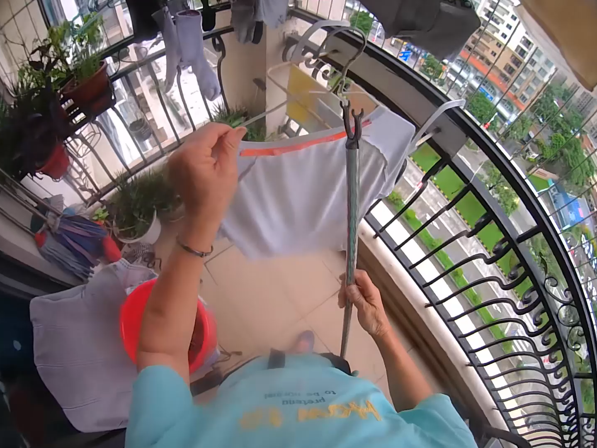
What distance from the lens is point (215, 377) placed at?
739mm

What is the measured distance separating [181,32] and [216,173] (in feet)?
1.92

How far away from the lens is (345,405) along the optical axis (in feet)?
0.76

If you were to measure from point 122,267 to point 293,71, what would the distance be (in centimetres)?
97.7

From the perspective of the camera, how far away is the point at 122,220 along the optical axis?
4.216ft

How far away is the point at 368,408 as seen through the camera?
22.5 centimetres

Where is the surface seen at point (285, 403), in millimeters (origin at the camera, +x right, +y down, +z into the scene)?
(-14, 206, 241)

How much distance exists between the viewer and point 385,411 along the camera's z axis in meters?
0.25

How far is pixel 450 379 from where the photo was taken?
1.19 meters

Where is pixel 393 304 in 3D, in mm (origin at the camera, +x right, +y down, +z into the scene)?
(560, 462, 1370)

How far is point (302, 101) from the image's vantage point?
81.3 centimetres

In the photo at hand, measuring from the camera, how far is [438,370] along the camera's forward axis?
49.53 inches

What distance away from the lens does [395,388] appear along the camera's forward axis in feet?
1.31

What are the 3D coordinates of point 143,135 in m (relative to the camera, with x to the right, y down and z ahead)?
(-0.899, -0.527, 1.228)
